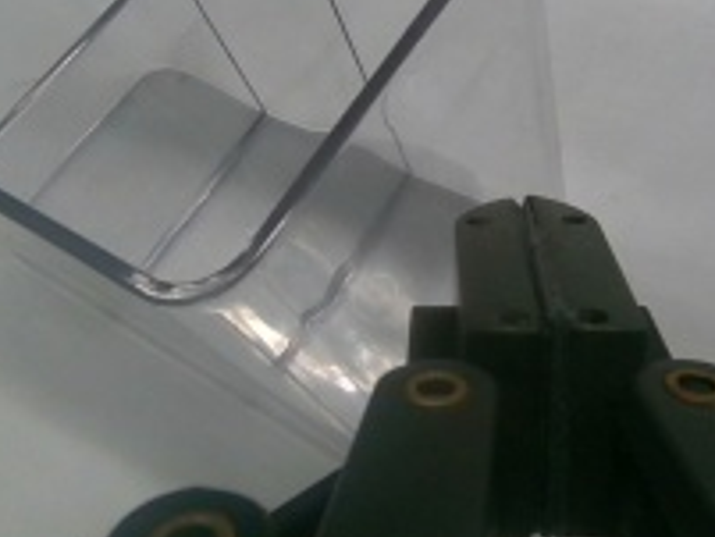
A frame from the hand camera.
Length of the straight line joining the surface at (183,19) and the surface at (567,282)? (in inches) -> Around 6.6 in.
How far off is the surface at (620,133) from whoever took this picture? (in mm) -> About 163 mm from the camera.
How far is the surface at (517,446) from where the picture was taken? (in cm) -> It's roughly 7.8 cm from the lens.
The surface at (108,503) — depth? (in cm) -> Roughly 15.9 cm.
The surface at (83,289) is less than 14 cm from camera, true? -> no
